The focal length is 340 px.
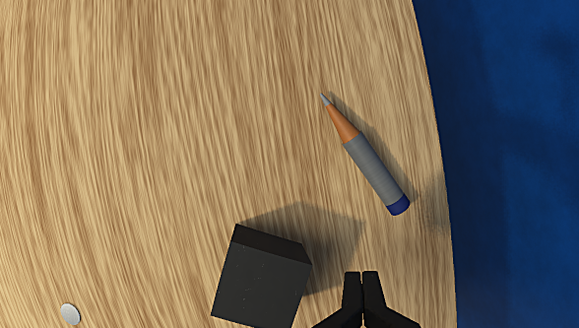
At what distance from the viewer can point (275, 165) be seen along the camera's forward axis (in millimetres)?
261

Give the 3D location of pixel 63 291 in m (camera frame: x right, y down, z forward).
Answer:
(-0.209, 0.112, 0.245)

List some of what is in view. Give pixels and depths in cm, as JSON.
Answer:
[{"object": "cube", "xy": [262, 281], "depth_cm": 20.7}, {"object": "coin", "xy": [70, 313], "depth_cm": 24.4}, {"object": "marker", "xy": [368, 162], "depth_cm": 24.9}]

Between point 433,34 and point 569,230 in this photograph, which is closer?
point 569,230

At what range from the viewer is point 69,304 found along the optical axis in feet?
0.80

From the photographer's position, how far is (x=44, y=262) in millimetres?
243

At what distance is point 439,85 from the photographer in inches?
31.90

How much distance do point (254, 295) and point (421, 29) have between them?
34.21 inches

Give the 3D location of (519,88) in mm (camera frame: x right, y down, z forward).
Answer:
(430, -147, 520)

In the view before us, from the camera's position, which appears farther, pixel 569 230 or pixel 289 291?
pixel 569 230

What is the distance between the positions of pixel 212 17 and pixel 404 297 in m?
0.29

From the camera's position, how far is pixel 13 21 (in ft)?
0.76

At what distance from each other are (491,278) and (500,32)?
0.58 m

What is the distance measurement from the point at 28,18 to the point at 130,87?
0.14 m

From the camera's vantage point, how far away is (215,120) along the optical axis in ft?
0.84

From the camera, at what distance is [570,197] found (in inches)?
16.92

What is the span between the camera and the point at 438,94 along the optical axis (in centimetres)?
82.5
